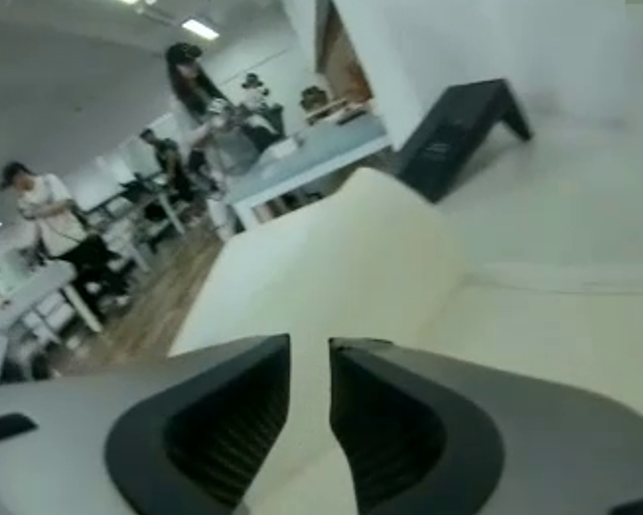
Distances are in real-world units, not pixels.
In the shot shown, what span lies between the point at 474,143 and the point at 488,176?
0.152 ft

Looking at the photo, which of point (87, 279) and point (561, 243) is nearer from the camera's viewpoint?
point (561, 243)

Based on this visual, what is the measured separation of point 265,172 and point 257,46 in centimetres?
355.3

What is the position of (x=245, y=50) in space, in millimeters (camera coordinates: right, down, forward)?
(-1104, -2938, 3507)

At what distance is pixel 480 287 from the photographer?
0.674 ft

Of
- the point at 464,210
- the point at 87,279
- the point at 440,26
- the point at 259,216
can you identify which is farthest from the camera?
the point at 87,279

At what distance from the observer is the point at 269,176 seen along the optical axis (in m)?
1.099

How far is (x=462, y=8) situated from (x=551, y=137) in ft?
0.839

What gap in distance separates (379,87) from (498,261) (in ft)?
1.962

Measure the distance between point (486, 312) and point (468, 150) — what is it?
22.3cm

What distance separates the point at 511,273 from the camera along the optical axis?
19.9cm

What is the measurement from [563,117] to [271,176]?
3.093 ft

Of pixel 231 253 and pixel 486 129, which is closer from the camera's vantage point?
pixel 486 129

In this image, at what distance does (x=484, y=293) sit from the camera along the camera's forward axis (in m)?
0.200

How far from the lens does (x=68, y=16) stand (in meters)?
1.839

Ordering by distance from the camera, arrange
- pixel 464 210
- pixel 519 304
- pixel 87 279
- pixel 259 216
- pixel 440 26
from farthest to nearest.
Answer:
pixel 87 279
pixel 259 216
pixel 440 26
pixel 464 210
pixel 519 304

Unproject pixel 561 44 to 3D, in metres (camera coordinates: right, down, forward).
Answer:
(0.334, -0.268, 0.271)

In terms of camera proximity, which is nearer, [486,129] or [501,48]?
[486,129]

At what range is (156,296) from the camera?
2628 millimetres

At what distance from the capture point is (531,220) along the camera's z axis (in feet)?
0.804

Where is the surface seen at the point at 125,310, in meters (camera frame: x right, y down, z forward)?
(-1.947, 0.606, 2.702)

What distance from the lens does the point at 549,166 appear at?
0.286 metres

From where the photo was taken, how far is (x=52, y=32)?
189.1 centimetres
